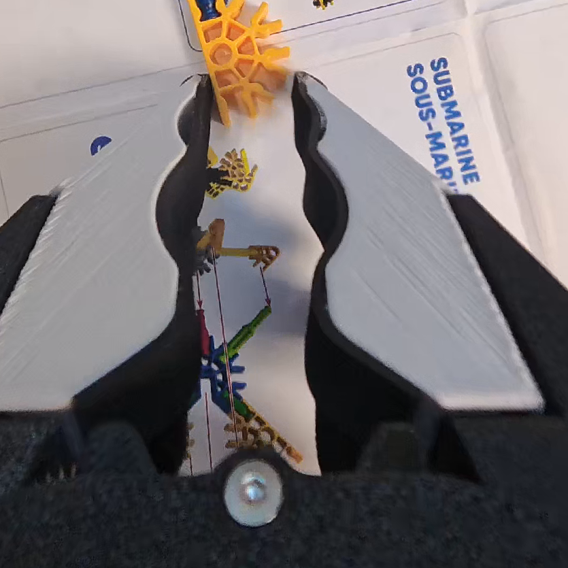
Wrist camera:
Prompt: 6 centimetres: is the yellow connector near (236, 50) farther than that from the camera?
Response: Yes

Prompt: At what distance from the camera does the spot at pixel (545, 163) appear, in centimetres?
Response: 15.3

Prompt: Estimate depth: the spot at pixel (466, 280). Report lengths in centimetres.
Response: 8.2

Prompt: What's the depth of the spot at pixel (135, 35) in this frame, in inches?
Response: 5.6

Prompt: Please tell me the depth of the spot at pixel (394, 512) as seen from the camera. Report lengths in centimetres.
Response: 5.8

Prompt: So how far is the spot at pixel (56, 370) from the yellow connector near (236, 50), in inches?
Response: 4.0

